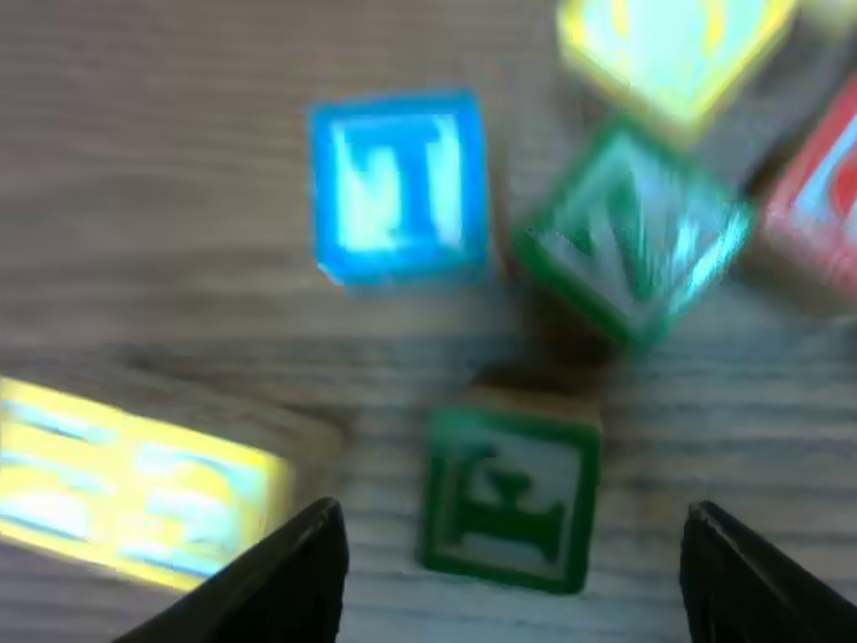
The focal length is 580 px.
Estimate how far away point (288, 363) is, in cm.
13.4
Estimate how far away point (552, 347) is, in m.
0.127
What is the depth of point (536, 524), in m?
0.097
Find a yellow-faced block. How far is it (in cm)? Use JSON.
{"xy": [97, 483], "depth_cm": 10.6}
